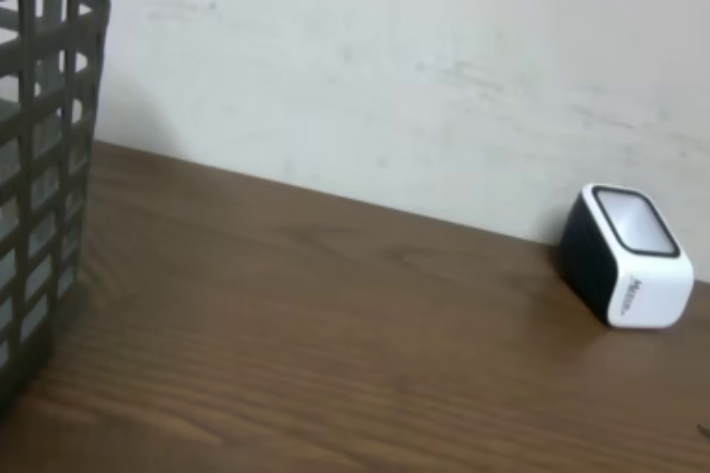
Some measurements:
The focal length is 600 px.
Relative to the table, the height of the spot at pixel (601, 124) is 5in.
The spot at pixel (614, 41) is 8in above the table.
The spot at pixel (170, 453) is 0in above the table.
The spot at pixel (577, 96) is 6in above the table.
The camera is 10in above the table.
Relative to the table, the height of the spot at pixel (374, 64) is 5in.
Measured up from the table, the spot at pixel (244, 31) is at 5in.
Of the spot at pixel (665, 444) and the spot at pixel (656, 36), the spot at pixel (665, 444) is lower.
